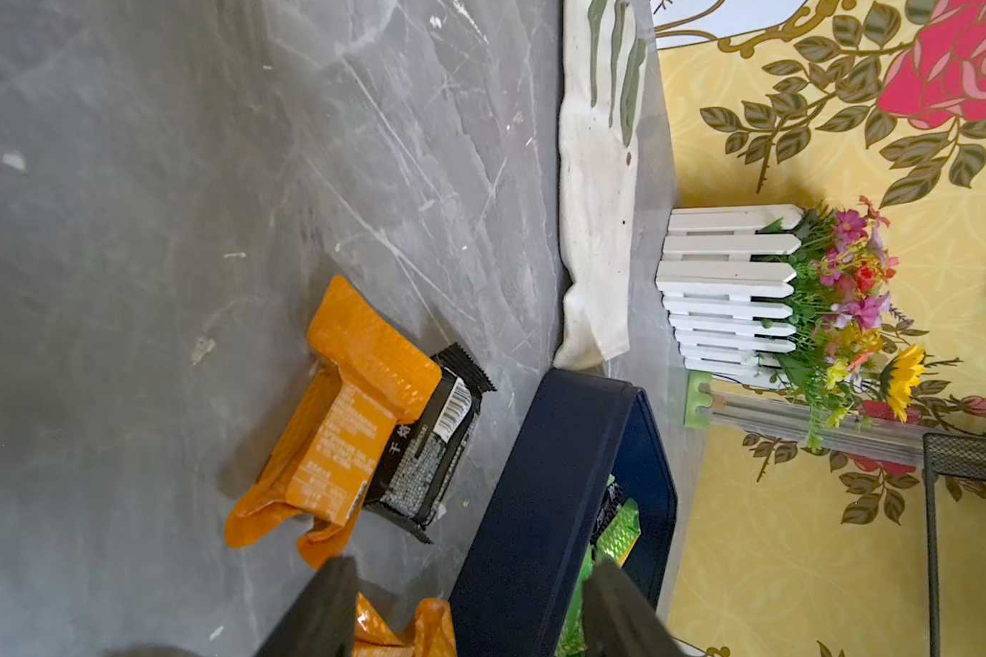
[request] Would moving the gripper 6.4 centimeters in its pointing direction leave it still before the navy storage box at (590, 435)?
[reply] yes
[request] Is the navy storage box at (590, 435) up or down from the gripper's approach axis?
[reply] Move down.
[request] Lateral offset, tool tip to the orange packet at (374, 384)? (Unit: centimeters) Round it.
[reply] It comes to 3 centimeters left.
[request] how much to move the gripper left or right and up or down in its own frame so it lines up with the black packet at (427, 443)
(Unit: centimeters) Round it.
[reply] Move the gripper 1 centimeter left and 5 centimeters down.
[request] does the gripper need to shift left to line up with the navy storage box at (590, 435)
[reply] no
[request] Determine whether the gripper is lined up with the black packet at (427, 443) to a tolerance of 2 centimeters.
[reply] no
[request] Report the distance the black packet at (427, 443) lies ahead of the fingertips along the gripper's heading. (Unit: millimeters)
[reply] Something like 99 millimeters.
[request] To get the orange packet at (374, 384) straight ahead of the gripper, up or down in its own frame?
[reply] Shift down.
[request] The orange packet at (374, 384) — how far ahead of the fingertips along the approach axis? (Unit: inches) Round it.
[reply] Estimated 4 inches.
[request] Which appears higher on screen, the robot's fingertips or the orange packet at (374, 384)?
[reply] In the picture, the orange packet at (374, 384) appears higher than the robot's fingertips.
